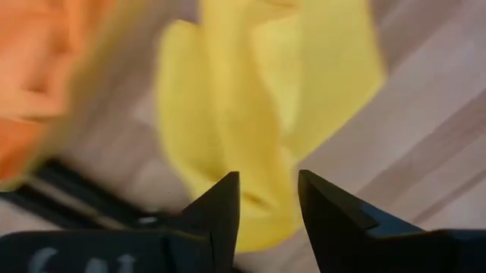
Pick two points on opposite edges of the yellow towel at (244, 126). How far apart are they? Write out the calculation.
True size ≈ 19.1 cm
Edge pixels: (159, 126), (341, 126)
Size in pixels = 341 - 159 = 182 px
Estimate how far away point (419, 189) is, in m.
0.303
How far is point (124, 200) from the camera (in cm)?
30.3
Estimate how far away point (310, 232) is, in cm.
9.2
